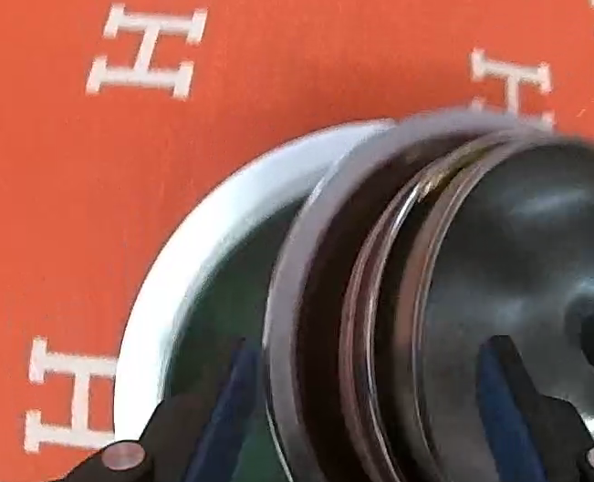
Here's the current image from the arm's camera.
farthest of the spot at pixel (143, 404) and the spot at pixel (495, 263) = The spot at pixel (143, 404)
the spot at pixel (397, 377) vs the spot at pixel (103, 167) nearer = The spot at pixel (397, 377)
the spot at pixel (208, 206) depth estimate = 19.9 cm
